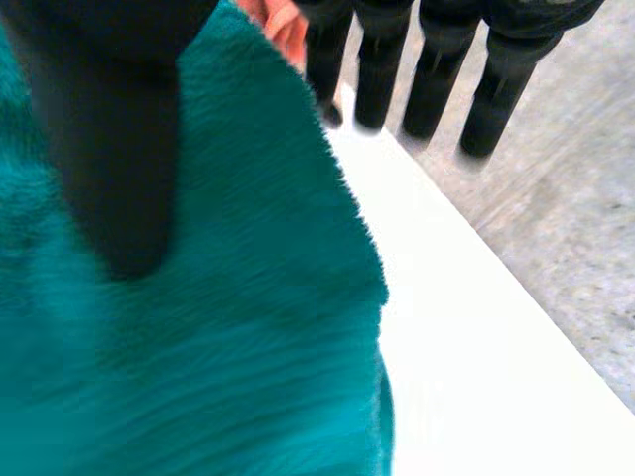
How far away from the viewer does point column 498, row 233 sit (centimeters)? 57.9 centimeters
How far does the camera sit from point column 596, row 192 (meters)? 0.492 meters
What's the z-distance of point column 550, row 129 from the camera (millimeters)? 532 millimeters
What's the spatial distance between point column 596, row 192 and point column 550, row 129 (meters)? 0.106 meters
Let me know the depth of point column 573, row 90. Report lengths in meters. 0.513 meters
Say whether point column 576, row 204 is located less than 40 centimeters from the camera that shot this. no
